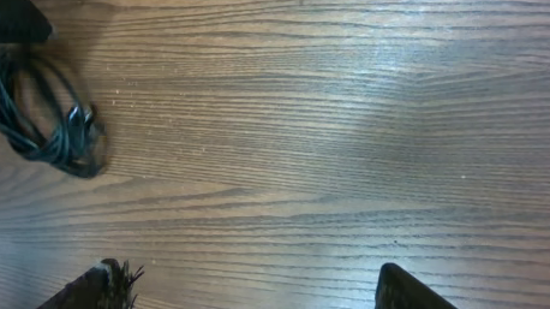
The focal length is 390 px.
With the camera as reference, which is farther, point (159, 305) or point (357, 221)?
point (159, 305)

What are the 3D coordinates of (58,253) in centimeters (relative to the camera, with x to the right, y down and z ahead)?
(-23.2, 10.6, 40.9)

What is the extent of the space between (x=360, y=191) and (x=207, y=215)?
0.437ft

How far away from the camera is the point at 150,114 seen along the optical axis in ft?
1.104

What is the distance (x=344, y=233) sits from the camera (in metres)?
0.302

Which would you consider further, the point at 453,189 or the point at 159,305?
the point at 159,305

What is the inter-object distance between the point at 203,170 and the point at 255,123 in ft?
0.209

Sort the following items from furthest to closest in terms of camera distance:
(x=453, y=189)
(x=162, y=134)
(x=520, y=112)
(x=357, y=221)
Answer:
(x=162, y=134), (x=357, y=221), (x=453, y=189), (x=520, y=112)

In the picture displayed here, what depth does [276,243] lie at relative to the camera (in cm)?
32.2

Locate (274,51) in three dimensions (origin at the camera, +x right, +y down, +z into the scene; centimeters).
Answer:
(-0.1, -7.8, 29.0)

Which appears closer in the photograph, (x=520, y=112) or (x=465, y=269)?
(x=520, y=112)

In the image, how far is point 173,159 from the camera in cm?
33.8

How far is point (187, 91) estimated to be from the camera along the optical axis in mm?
320

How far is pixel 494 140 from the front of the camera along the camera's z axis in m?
0.256

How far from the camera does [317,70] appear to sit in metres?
0.283

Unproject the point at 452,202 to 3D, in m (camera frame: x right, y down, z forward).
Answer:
(0.121, 0.033, 0.272)

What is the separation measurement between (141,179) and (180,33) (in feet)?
0.451

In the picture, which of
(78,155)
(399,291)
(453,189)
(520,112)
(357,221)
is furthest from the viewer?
(78,155)

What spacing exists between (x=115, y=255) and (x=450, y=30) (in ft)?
1.149

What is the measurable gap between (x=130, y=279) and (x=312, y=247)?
0.193 meters

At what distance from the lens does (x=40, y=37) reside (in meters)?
0.290

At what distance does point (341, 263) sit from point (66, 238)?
286 mm

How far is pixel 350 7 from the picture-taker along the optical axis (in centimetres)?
26.7
